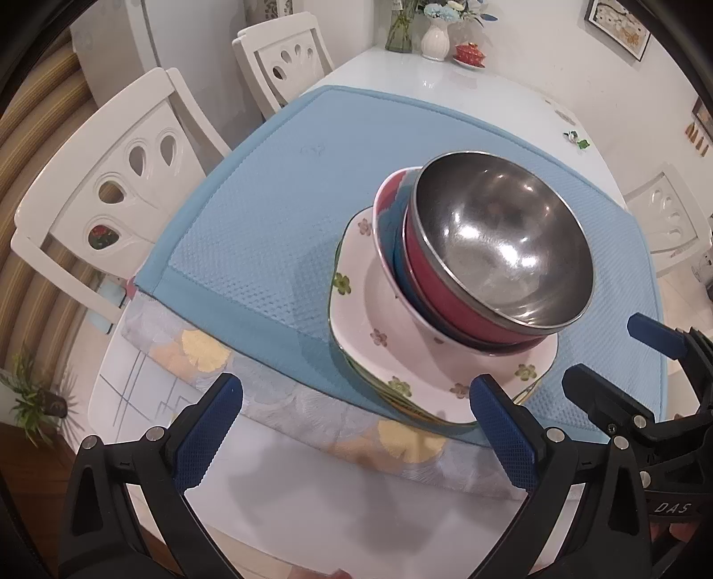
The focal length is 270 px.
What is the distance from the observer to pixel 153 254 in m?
0.240

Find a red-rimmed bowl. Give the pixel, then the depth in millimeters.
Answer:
(385, 209), 155 millimeters

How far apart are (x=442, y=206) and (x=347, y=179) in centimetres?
17.1

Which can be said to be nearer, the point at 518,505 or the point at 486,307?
the point at 486,307

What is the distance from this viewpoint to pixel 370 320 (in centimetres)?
19.6

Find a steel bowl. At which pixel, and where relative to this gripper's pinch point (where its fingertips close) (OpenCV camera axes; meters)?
(498, 240), offset (0.094, -0.073, 0.027)

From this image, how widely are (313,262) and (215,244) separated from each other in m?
0.107

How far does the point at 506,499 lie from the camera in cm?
16.5

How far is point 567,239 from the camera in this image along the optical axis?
5.09 inches

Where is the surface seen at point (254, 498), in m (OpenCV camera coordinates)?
(-0.082, 0.161, 0.169)

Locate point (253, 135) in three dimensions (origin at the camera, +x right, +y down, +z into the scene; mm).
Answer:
(-147, -241, 329)

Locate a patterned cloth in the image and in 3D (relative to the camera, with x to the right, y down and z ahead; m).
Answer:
(200, 348), at (-0.136, 0.042, 0.213)

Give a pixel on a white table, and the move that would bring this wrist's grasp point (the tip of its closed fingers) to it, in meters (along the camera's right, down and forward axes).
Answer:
(445, 84), offset (0.214, -0.538, 0.337)

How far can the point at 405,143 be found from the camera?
0.328 meters

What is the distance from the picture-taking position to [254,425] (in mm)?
193

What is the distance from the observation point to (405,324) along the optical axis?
0.202 meters

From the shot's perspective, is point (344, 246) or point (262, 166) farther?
point (262, 166)

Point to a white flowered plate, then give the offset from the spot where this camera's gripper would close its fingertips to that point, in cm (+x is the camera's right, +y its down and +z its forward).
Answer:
(379, 329), offset (1.8, -1.3, 6.5)

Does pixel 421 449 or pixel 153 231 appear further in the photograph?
pixel 153 231

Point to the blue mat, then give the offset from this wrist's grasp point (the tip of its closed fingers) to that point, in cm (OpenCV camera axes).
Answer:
[285,187], offset (-7.7, -16.1, 15.3)

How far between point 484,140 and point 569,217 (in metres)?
0.310

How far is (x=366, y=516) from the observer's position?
16.7 centimetres

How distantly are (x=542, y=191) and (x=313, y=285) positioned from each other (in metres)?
0.195
